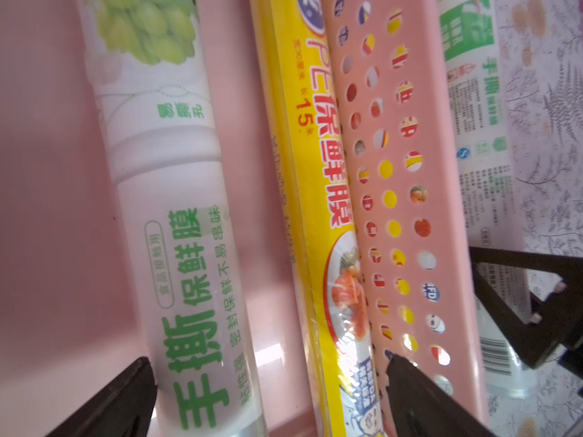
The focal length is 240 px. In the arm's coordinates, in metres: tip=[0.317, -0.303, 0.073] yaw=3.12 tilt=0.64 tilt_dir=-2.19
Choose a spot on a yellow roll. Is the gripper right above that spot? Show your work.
Yellow roll: pixel (312, 152)
Spot straight below the gripper: (238, 317)
Offset right in the image ≈ 0.029 m
Offset up in the image ≈ 0.088 m
Image right, in the arm's axes = (cos(yaw), sin(yaw)) = (cos(3.12), sin(3.12)) = (-1.000, 0.022)
Image up, in the arm's axes = (-sin(yaw), cos(yaw)) = (-0.022, -1.000)
Move = offset right × image right + offset up × image up = 0.029 × (-1.000, 0.022) + 0.088 × (-0.022, -1.000) = (-0.031, -0.087) m
Target = tip + move = (0.317, -0.303) + (-0.031, -0.087) = (0.286, -0.390) m
Distance to move = √((-0.031)² + (-0.087)²) = 0.092 m
Lined up (within 0.02 m)? 0.092 ≥ 0.02, so no
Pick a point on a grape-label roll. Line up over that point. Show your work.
Grape-label roll: pixel (168, 189)
Spot straight below the gripper: (238, 317)
Offset right in the image ≈ -0.039 m
Offset up in the image ≈ 0.062 m
Image right, in the arm's axes = (cos(yaw), sin(yaw)) = (cos(3.12), sin(3.12)) = (-1.000, 0.022)
Image up, in the arm's axes = (-sin(yaw), cos(yaw)) = (-0.022, -1.000)
Move = offset right × image right + offset up × image up = -0.039 × (-1.000, 0.022) + 0.062 × (-0.022, -1.000) = (0.038, -0.063) m
Target = tip + move = (0.317, -0.303) + (0.038, -0.063) = (0.355, -0.366) m
Distance to move = √(0.038² + (-0.063)²) = 0.074 m
Already lined up (within 0.02 m)? 0.074 ≥ 0.02, so no
